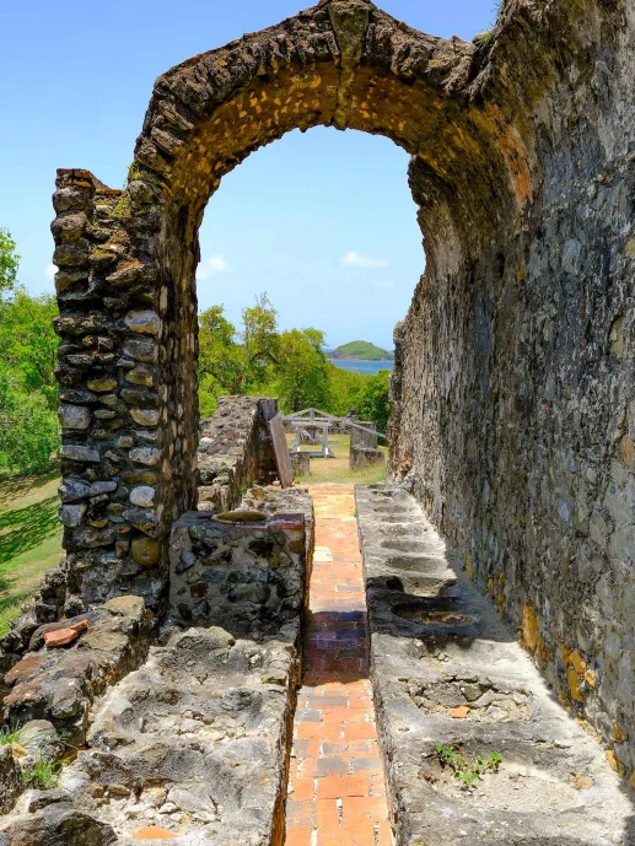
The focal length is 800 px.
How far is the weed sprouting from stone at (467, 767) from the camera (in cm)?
381.8
